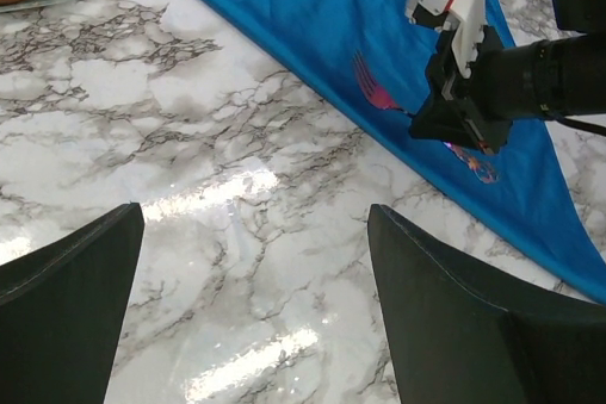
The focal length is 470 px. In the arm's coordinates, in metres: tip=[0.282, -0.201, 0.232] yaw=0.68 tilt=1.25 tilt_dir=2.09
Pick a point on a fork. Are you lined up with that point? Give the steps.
Fork: pixel (378, 97)
Spot straight below the gripper: (136, 274)
Error right in the image ≈ 0.216 m
Error up in the image ≈ 0.179 m
Image right, in the arm's axes = (cos(yaw), sin(yaw)) = (cos(0.68), sin(0.68)) = (0.778, 0.629)
Image up, in the arm's axes = (-sin(yaw), cos(yaw)) = (-0.629, 0.778)
Move = error right × image right + error up × image up = 0.216 × (0.778, 0.629) + 0.179 × (-0.629, 0.778) = (0.055, 0.275) m
Target = tip + move = (0.282, -0.201) + (0.055, 0.275) = (0.337, 0.074) m
Distance to move = √(0.055² + 0.275²) = 0.280 m
Lined up (within 0.02 m)? 0.280 ≥ 0.02, so no
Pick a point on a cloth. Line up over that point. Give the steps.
Cloth: pixel (311, 5)
Spot straight below the gripper: (136, 274)
Error right in the image ≈ 0.144 m
Error up in the image ≈ 0.268 m
Image right, in the arm's axes = (cos(yaw), sin(yaw)) = (cos(0.68), sin(0.68)) = (0.778, 0.629)
Image up, in the arm's axes = (-sin(yaw), cos(yaw)) = (-0.629, 0.778)
Move = error right × image right + error up × image up = 0.144 × (0.778, 0.629) + 0.268 × (-0.629, 0.778) = (-0.057, 0.299) m
Target = tip + move = (0.282, -0.201) + (-0.057, 0.299) = (0.225, 0.098) m
Distance to move = √((-0.057)² + 0.299²) = 0.304 m
Lined up to begin with (within 0.02 m)? 0.304 ≥ 0.02, so no
